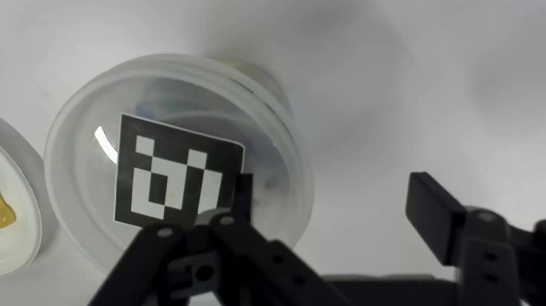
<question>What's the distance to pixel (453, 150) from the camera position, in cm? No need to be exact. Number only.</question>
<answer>23</answer>
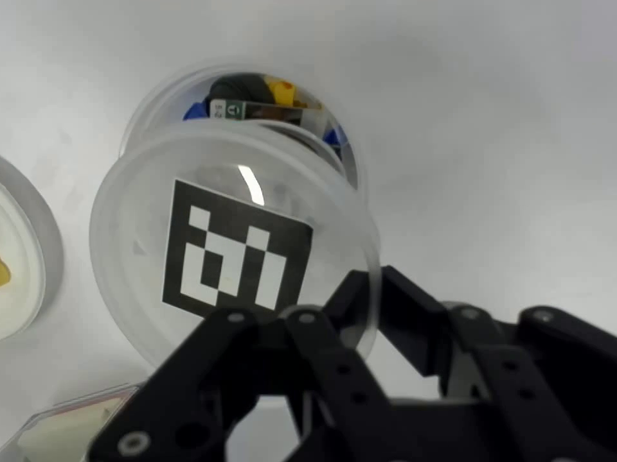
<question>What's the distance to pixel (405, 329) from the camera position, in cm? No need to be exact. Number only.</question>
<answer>14</answer>
